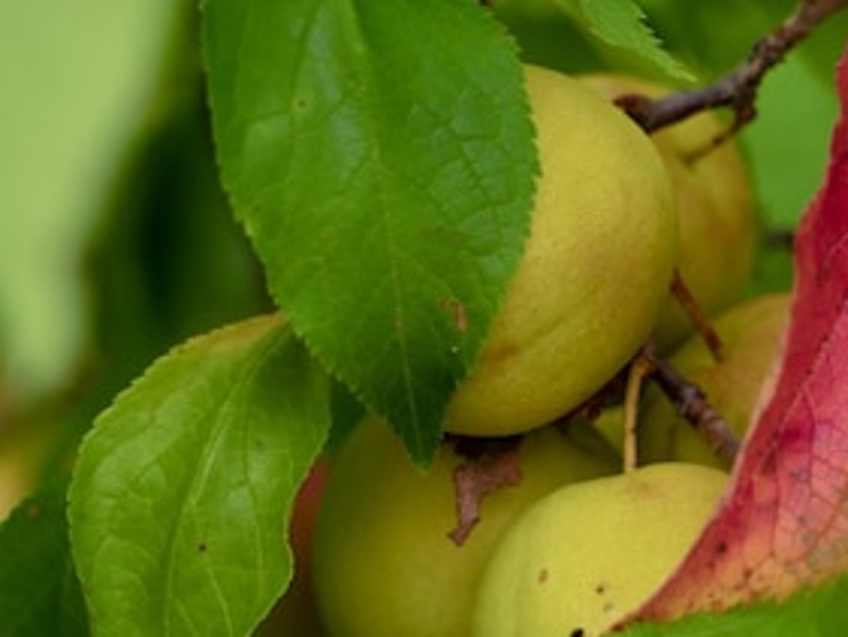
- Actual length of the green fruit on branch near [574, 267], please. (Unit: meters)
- Best guess, 0.033 metres.
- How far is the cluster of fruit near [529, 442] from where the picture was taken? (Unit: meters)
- 0.403 metres or so.
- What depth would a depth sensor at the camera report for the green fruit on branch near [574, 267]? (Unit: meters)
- The green fruit on branch near [574, 267] sits about 0.379 metres away.
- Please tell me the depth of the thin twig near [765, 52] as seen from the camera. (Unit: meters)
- Depth: 0.405 metres.
